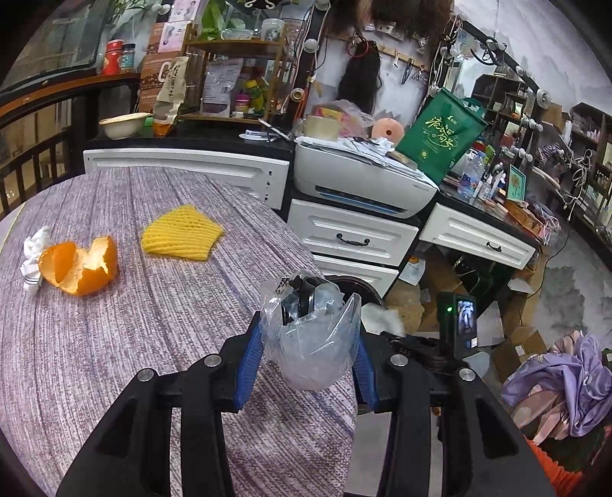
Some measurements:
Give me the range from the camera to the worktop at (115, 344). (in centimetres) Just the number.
14.4
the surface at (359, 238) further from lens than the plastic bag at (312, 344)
Yes
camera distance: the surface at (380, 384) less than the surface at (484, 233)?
Yes
